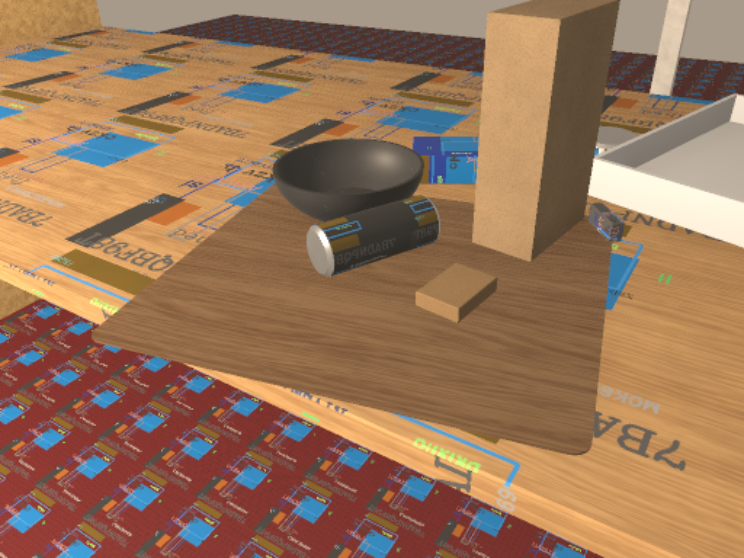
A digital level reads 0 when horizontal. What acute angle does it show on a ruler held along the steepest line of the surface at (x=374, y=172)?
Around 47 deg.
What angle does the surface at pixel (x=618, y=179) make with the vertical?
Around 0 deg.
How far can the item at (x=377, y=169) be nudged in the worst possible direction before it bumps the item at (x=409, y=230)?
Around 1.2 centimeters.
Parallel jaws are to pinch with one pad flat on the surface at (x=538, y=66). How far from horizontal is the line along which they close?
Around 0 deg.
